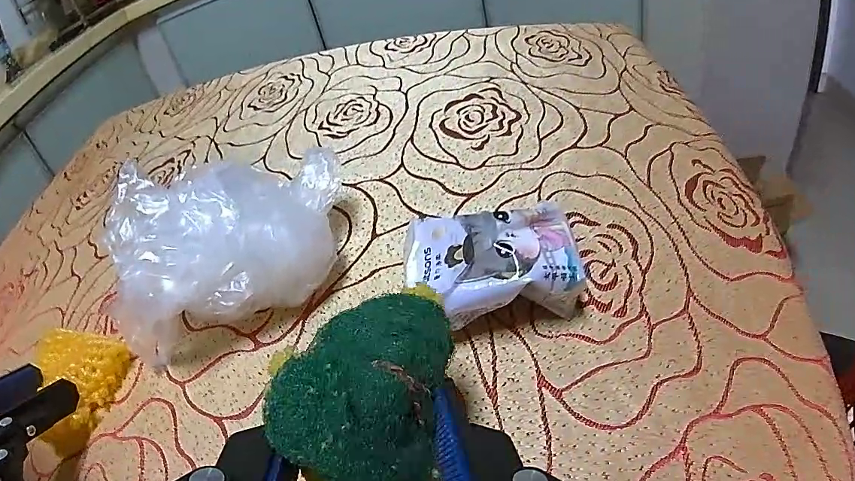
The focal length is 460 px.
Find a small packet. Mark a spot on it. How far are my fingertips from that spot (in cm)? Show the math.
Where the fingertips would meet: at (373, 409), depth ≈ 12.9 cm
Small packet: at (479, 260), depth ≈ 16.5 cm
Ahead = object depth - fingertip depth = 16.5 - 12.9 = 3.6 cm
Right of the fingertips ≈ 3.9 cm
Down from the fingertips ≈ -4.4 cm
Straight-line distance = sqrt(ahead^2 + right^2 + down^2) = sqrt(3.6^2 + 3.9^2 + (-4.4)^2) = 6.9 cm
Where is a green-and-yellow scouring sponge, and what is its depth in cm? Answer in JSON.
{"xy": [350, 403], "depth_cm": 9.0}
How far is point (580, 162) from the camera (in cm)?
23.6
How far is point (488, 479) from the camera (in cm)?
7.9
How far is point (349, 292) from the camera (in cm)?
21.6
